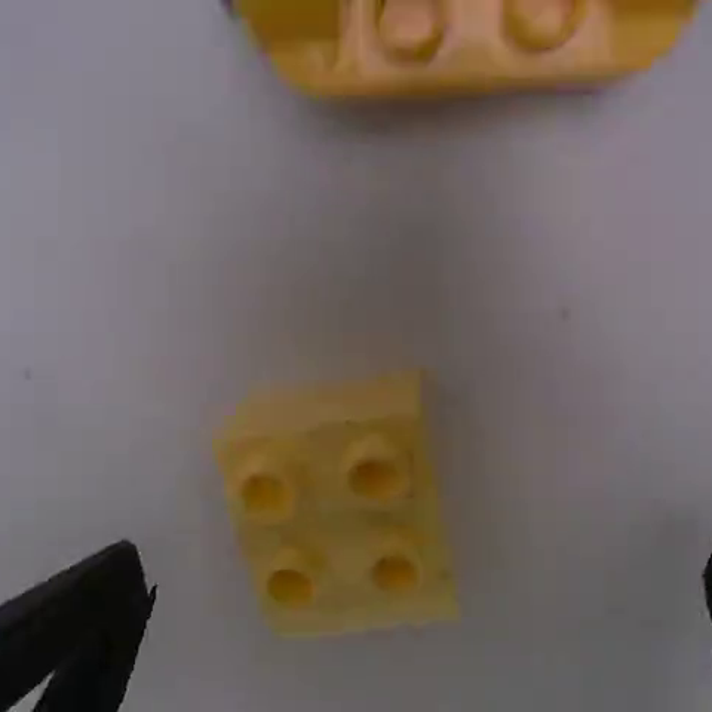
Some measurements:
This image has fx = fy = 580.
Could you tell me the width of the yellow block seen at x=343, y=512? 3.2 centimetres
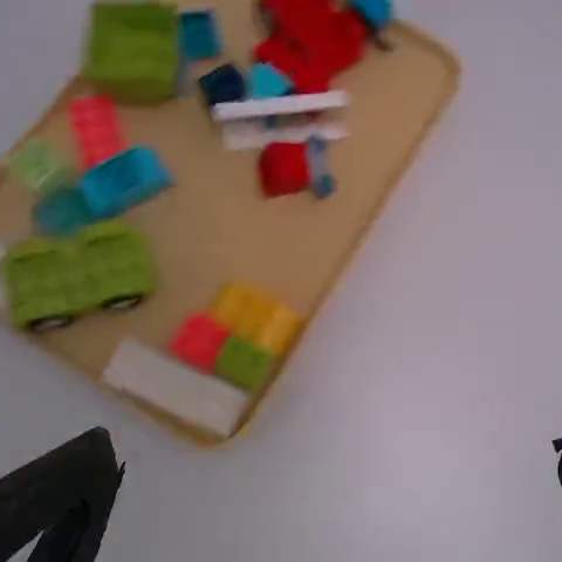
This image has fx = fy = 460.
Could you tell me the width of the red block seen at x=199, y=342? 3.2 centimetres
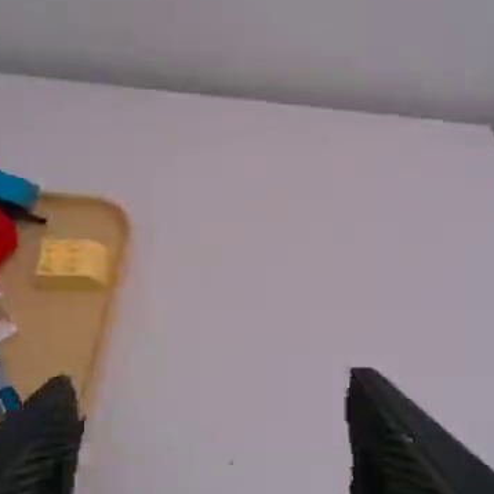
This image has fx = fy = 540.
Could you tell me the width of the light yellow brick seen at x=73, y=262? 3.4 centimetres
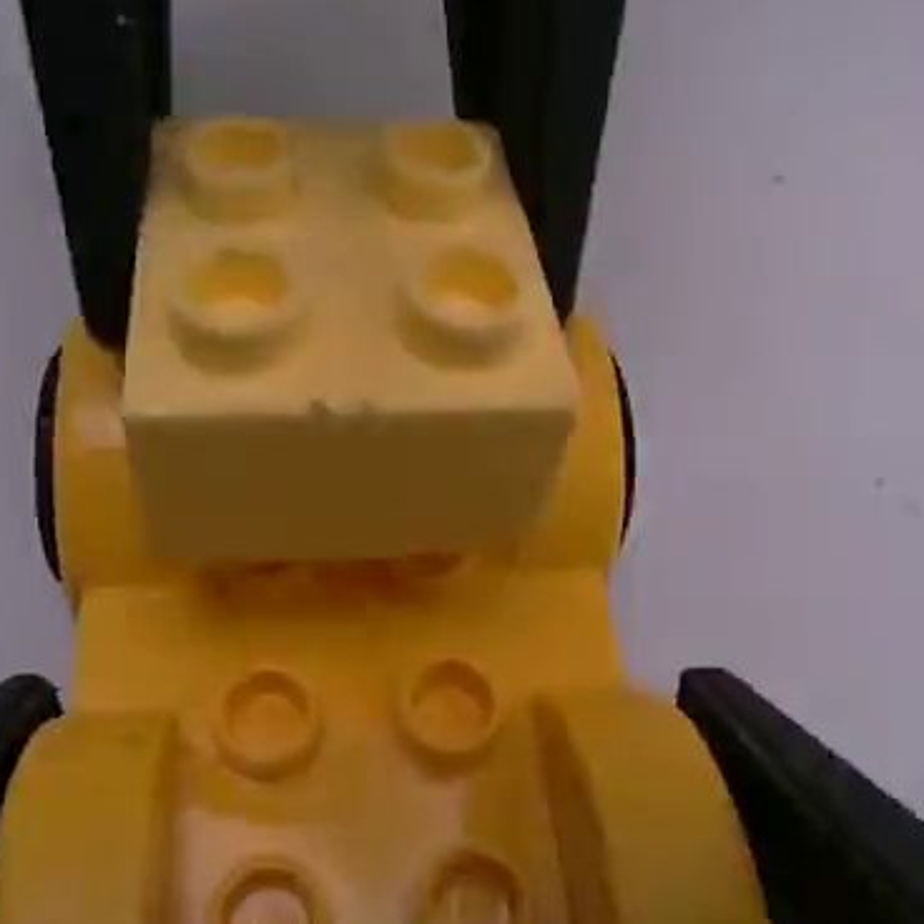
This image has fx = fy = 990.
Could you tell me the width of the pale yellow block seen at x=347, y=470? 3.2 centimetres
